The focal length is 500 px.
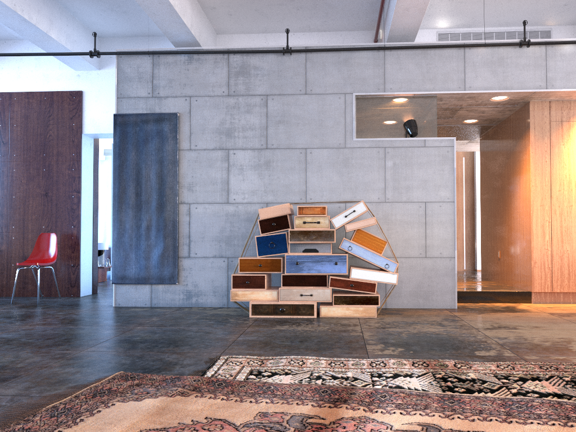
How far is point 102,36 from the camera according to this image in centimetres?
759

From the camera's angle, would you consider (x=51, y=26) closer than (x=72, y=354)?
No

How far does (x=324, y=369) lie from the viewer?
3219mm

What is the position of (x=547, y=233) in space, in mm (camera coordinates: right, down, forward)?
(3167, 83, 6634)

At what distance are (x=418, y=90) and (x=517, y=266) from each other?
2947 mm

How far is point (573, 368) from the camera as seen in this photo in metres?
3.24

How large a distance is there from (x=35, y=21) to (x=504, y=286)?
23.8 feet

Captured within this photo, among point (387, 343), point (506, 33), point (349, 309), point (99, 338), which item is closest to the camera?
point (387, 343)

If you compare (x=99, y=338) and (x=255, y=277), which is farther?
(x=255, y=277)

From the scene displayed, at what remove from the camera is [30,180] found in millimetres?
7622

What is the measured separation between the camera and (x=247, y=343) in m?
4.14

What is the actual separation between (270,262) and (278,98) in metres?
2.18

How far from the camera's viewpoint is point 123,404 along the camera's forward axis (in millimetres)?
2516

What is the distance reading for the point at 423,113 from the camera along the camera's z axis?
6394mm

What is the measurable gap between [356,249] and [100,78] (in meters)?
4.95

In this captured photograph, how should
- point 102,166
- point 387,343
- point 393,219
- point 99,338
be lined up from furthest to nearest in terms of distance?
point 102,166
point 393,219
point 99,338
point 387,343

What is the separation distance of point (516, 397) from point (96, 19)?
7131 millimetres

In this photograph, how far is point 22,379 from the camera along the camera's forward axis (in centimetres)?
307

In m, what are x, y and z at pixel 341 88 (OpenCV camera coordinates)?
(0.41, -1.77, 6.36)

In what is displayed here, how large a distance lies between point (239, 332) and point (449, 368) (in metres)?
2.08

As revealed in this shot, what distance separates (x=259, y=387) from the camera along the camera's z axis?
2784 millimetres

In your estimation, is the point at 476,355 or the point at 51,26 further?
the point at 51,26

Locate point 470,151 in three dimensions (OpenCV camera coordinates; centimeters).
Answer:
(359, -168, 1109)
